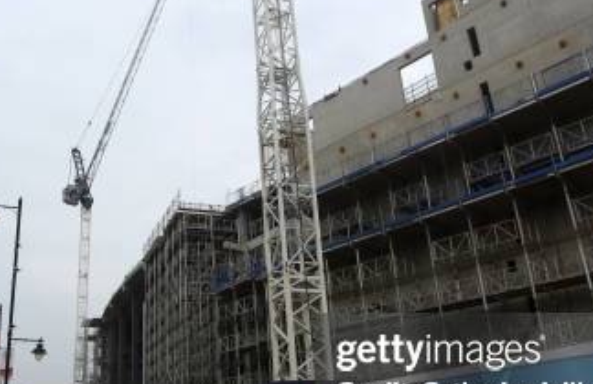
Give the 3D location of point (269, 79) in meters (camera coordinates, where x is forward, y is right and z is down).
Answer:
(33.19, -1.66, -6.32)

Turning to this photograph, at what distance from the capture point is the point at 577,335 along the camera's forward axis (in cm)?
2030

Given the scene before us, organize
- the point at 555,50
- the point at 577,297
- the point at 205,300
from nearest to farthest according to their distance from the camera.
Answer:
1. the point at 577,297
2. the point at 555,50
3. the point at 205,300

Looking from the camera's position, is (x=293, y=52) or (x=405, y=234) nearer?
(x=405, y=234)

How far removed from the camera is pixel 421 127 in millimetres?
28339

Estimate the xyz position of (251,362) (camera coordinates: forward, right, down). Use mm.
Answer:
(34353, -2806, 10622)

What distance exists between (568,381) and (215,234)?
3524 centimetres

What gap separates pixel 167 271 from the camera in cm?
4554

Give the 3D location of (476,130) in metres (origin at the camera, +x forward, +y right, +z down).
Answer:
(24.82, 7.17, -2.39)

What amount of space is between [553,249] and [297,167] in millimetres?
13024

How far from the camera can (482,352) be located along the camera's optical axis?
19.1m

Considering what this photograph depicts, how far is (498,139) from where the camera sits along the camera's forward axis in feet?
83.6

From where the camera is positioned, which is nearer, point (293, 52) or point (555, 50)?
point (555, 50)

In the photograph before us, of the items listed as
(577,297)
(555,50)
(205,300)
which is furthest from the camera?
(205,300)

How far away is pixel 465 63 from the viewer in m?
28.4

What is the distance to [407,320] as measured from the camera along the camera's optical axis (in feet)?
81.7

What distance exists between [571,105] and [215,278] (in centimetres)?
2152

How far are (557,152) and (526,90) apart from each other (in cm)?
337

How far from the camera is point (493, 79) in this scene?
1061 inches

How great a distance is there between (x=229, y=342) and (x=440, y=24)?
21544mm

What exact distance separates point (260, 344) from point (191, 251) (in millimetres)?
11769

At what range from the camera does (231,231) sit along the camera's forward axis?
42.2 m
